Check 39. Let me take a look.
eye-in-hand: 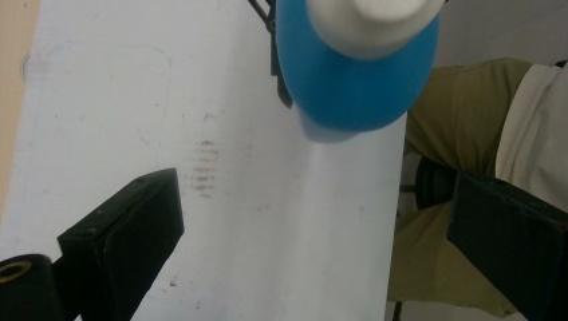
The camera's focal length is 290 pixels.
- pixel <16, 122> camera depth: 15 inches
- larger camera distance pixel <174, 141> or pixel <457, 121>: Pixel <457, 121>
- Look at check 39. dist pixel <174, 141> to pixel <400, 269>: 16 inches
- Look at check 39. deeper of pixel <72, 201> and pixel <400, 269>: Pixel <400, 269>
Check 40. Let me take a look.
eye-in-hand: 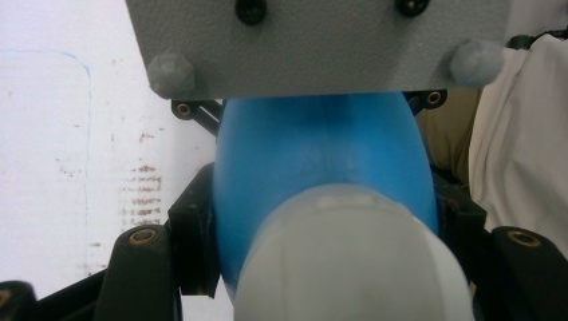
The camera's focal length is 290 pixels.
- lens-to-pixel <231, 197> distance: 3 inches
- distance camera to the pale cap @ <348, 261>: 2 inches
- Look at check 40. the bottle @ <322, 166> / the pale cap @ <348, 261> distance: 1 inch
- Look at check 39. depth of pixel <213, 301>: 14 inches
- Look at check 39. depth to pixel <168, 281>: 14 inches
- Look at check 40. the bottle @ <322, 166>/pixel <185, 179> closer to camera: The bottle @ <322, 166>
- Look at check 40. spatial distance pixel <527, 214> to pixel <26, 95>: 23 inches
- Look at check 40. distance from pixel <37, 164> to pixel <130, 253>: 13 inches
